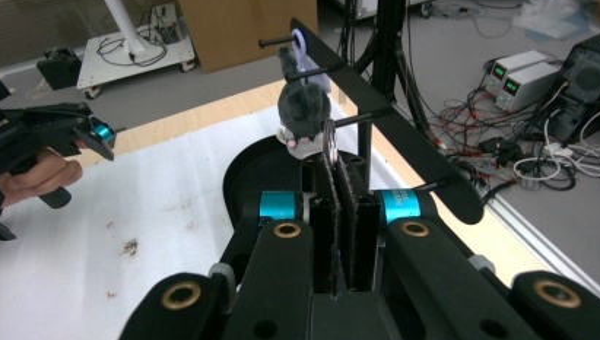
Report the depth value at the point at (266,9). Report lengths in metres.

1.793 metres

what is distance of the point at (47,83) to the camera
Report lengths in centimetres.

201.9 centimetres

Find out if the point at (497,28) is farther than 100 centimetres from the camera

yes

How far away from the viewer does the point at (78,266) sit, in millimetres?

366 millimetres

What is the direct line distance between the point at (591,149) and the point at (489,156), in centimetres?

37.0 centimetres

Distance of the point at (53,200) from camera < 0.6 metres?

yes

